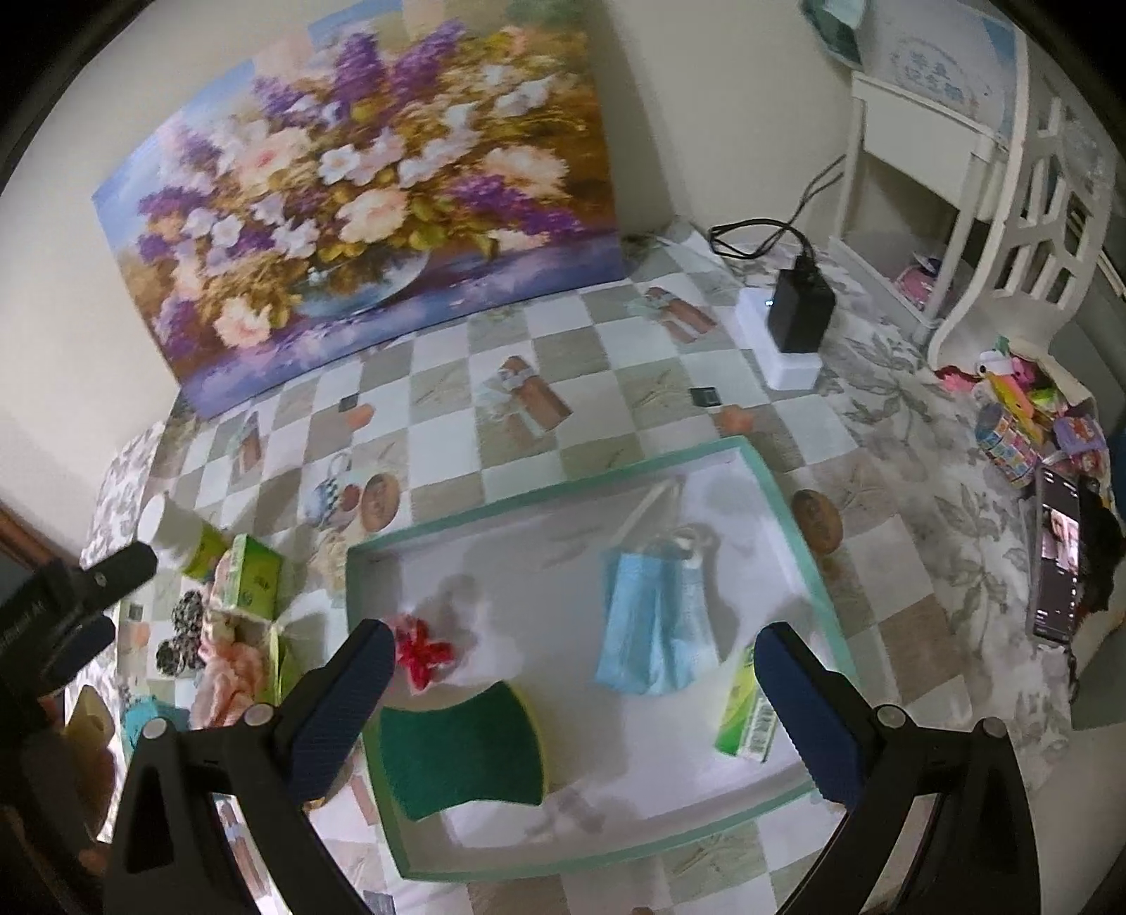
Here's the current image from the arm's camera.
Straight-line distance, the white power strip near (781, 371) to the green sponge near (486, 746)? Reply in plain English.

Straight line: 35.4 cm.

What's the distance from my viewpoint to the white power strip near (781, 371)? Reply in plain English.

Roughly 32.7 cm from the viewpoint.

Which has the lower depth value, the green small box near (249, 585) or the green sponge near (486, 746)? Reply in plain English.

Going with the green sponge.

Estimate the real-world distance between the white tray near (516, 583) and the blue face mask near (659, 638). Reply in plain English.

Roughly 10.3 cm.

